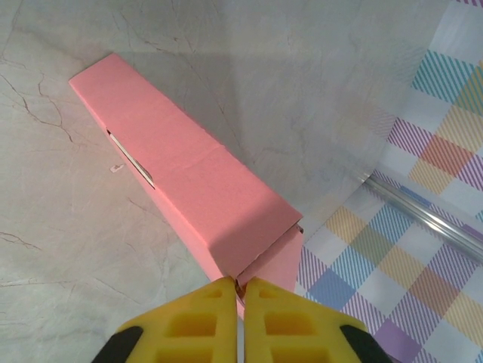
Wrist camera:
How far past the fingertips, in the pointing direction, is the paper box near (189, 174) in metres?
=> 0.025
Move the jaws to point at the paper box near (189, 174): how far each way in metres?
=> 0.017 to the left, 0.030 up
